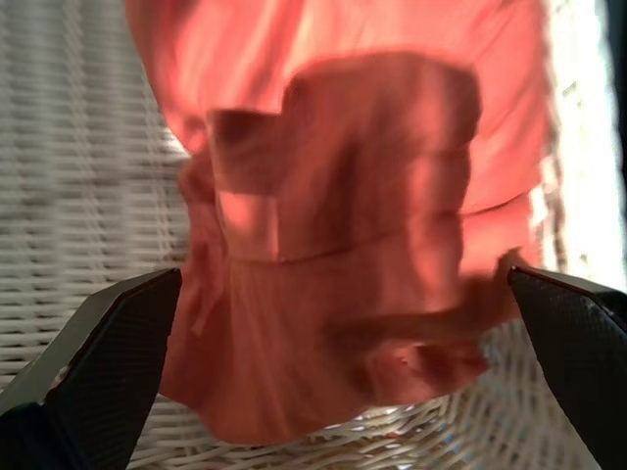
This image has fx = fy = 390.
> Say whether point [603, 322] is located less than 8.8cm from the camera that shot this.
yes
> From the viewpoint of this shot, is point [592, 315] under 3cm away?
no
> distance camera point [151, 295]
Report lengths in centimetres. Digits only.
8.6
